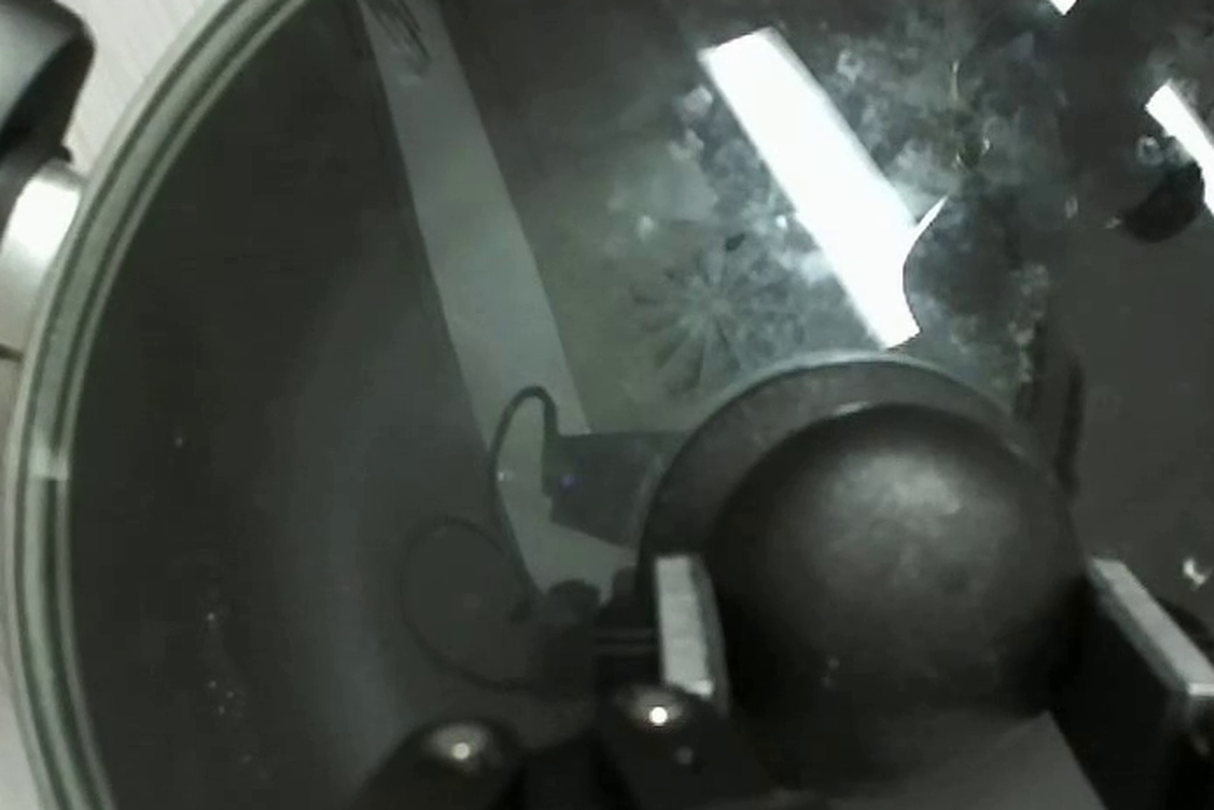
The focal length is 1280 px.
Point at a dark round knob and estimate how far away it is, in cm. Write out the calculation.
Pixel: (896, 541)
Opposite edges: (842, 411), (946, 758)
Apparent size = sqrt((946 - 842)**2 + (758 - 411)**2) = 362 px
True size ~ 4.5 cm
Distance from the camera = focal length * true size / apparent size = 1280 * 4.5 / 362 = 15.9 cm
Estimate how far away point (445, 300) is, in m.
0.222
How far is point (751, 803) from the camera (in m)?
0.104
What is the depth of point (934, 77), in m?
0.221
